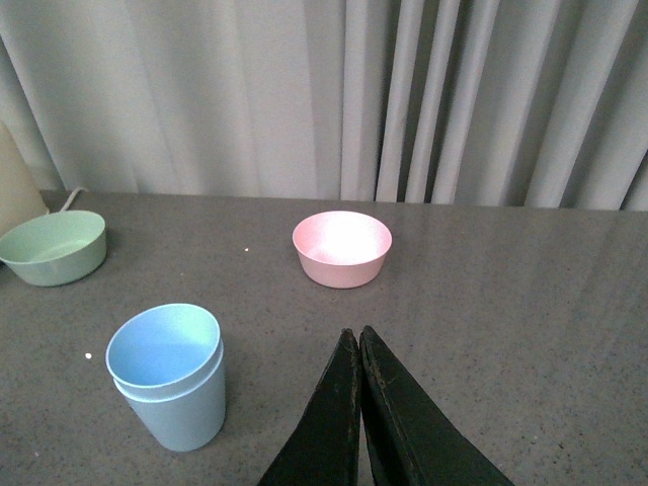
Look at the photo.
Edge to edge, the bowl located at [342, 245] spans 11.1 centimetres.
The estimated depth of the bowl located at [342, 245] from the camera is 54.0 centimetres.
